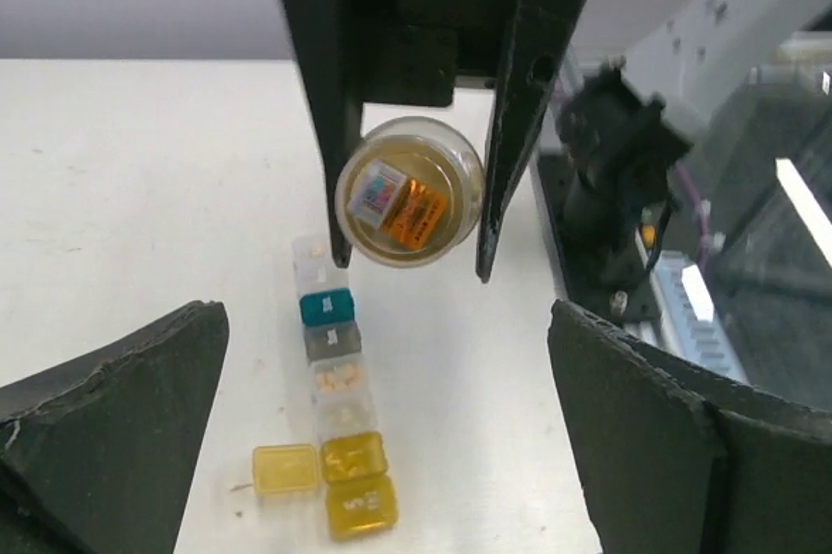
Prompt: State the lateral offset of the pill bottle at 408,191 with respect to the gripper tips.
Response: 0.7 cm right.

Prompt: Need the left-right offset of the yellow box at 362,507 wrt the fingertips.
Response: Roughly 1.3 cm left.

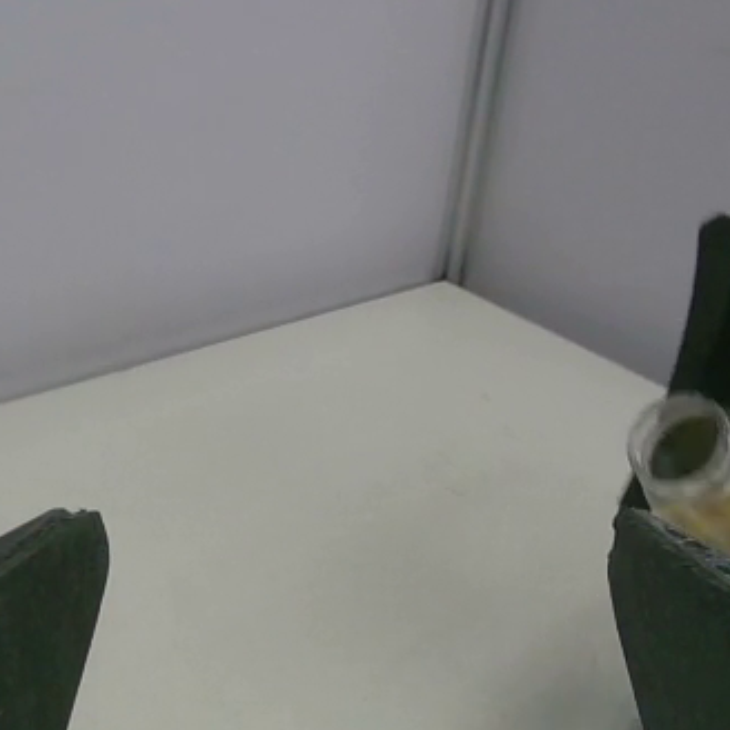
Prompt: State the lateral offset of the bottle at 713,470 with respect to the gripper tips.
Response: 12.2 cm right.

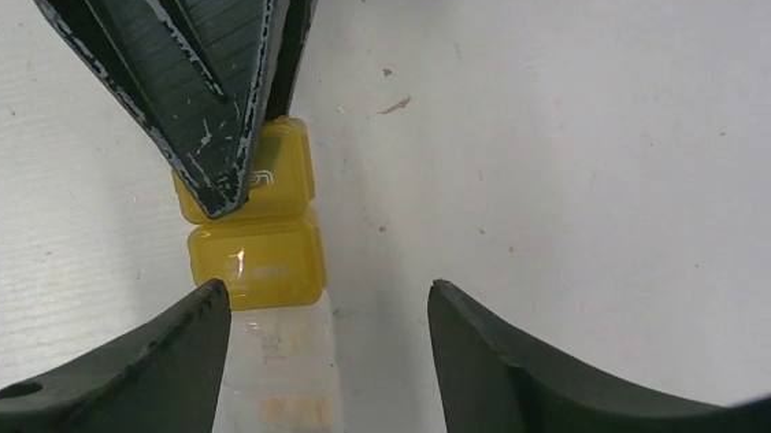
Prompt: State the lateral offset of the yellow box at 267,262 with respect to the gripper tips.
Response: 1.9 cm left.

